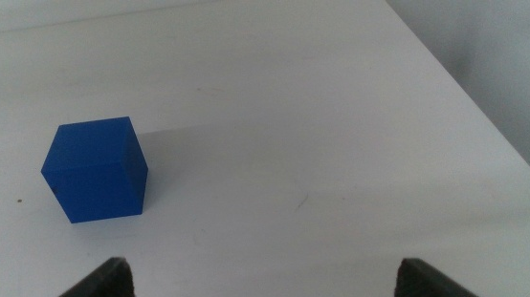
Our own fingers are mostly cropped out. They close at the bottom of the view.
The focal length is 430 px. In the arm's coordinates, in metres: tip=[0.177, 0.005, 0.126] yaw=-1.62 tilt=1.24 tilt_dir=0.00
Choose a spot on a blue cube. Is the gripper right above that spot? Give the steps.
Blue cube: at (95, 169)
Where the gripper would land: below the image
Gap right in the image: about -0.109 m
Gap up in the image: about 0.142 m
Image right, in the arm's axes = (cos(yaw), sin(yaw)) = (cos(-1.62), sin(-1.62)) = (-0.049, -0.999)
Image up, in the arm's axes = (-sin(yaw), cos(yaw)) = (0.999, -0.049)
Move = gap right * image right + gap up * image up = -0.109 * (-0.049, -0.999) + 0.142 * (0.999, -0.049) = (0.147, 0.102) m
Goal = tip + move = (0.177, 0.005) + (0.147, 0.102) = (0.324, 0.107) m
Length of the move = sqrt(0.147^2 + 0.102^2) = 0.179 m
Lined up (within 0.02 m)? 0.179 >= 0.02, so no
